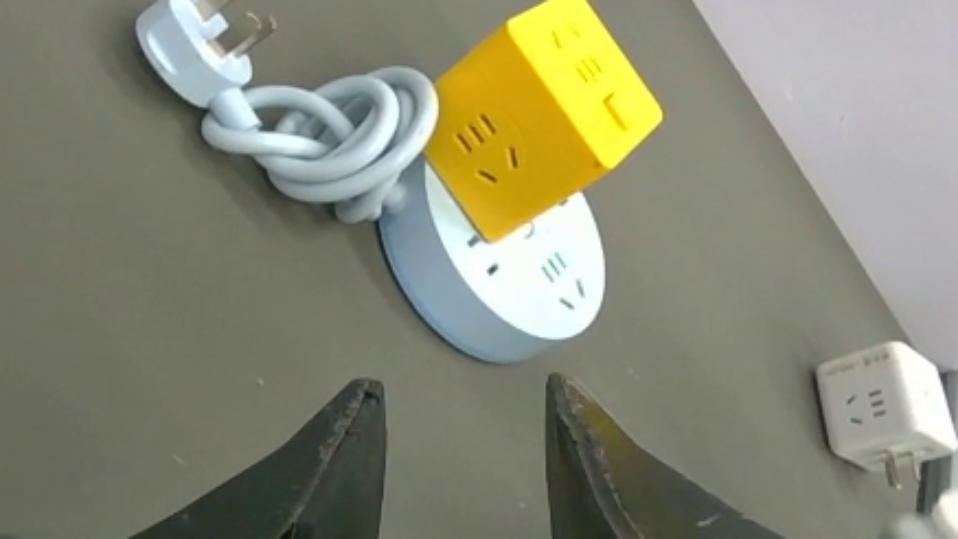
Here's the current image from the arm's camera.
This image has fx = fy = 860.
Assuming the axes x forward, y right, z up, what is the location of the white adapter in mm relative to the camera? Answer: 501, 252, -67
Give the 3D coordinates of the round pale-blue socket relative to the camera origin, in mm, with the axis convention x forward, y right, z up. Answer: 321, 16, 4
